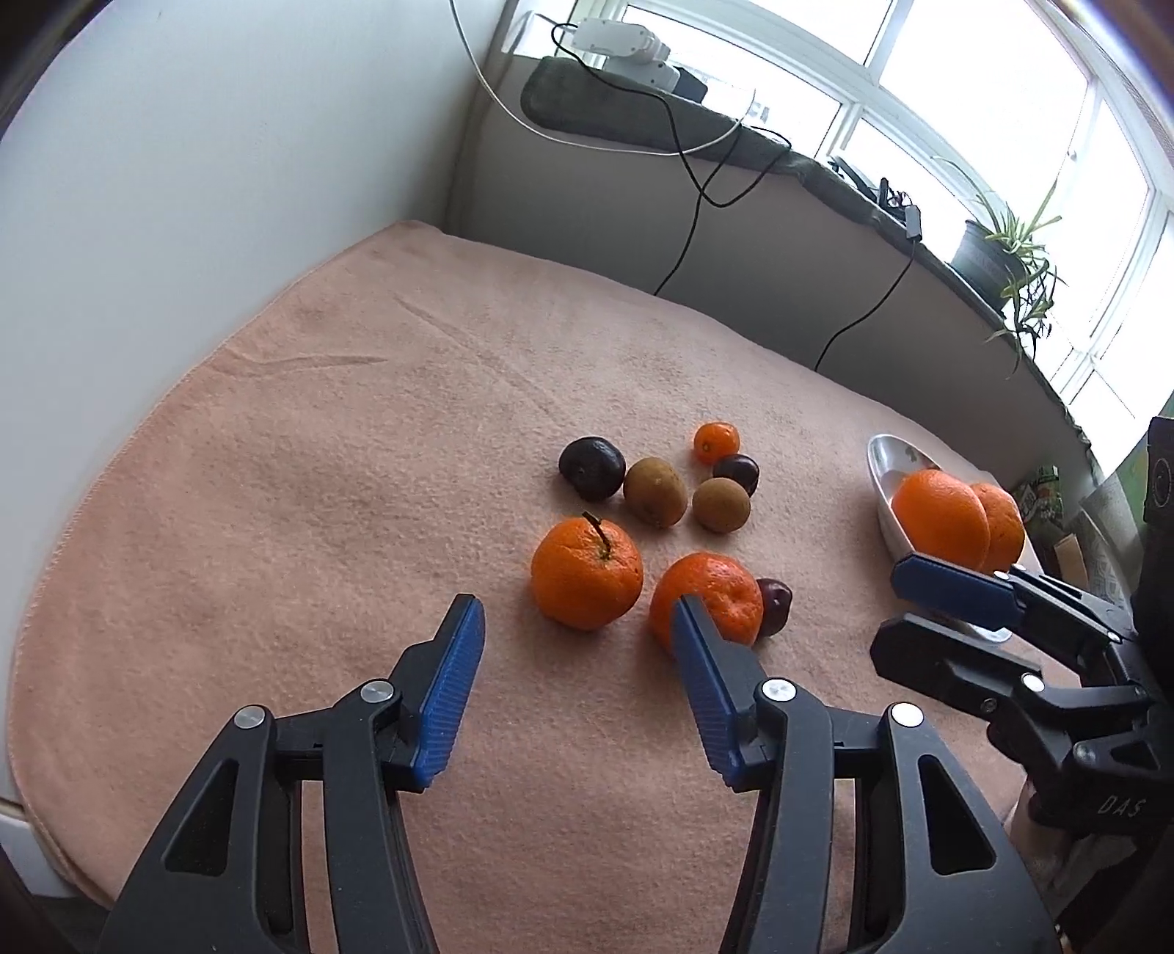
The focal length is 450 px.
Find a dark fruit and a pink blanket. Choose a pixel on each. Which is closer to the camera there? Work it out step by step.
Dark fruit: pixel (593, 465), depth ≈ 18.4 cm
Pink blanket: pixel (356, 465), depth ≈ 16.2 cm
Compare the depths: 16.2 < 18.4
Closer: pink blanket
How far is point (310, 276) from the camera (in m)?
0.229
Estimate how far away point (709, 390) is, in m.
0.283
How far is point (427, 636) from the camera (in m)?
0.130
